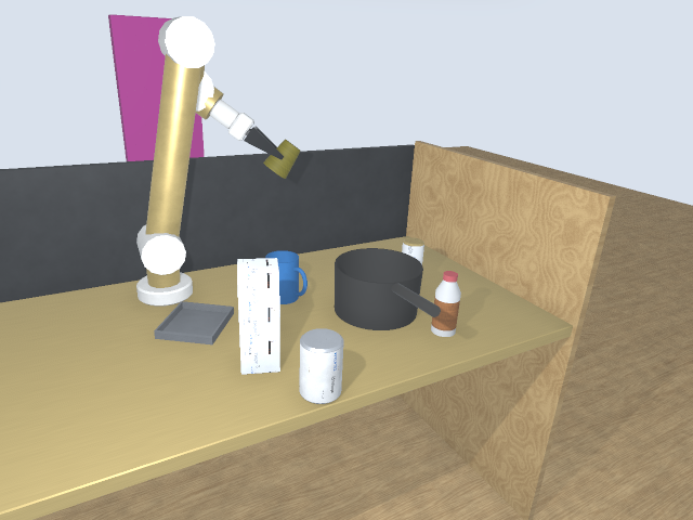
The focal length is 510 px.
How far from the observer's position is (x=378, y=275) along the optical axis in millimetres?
1261

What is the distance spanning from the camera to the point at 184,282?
1.20 m

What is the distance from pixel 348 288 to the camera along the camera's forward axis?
1.09m

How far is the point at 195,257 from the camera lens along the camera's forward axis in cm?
136.2

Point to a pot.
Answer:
(379, 298)

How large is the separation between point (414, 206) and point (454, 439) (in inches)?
29.80

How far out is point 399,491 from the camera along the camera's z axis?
147.2 centimetres

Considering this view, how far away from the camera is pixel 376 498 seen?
56.84 inches

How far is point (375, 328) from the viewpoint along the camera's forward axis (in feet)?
3.61

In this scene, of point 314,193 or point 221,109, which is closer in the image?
point 221,109

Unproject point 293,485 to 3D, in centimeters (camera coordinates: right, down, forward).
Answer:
(-15.3, 65.7, 147.3)

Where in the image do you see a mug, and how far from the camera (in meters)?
[289, 276], 1.171 meters

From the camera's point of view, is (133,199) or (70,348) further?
(133,199)

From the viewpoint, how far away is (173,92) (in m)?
1.03

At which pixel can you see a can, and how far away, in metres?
[321,365], 0.832 metres

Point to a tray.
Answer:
(195, 323)

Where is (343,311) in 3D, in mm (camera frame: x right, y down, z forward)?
(-6, 114, 1123)

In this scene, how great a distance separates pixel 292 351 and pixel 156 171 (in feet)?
1.58

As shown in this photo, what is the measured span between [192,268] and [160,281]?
0.691 feet

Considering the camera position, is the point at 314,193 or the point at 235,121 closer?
the point at 235,121

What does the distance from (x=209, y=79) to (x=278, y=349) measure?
2.021 ft
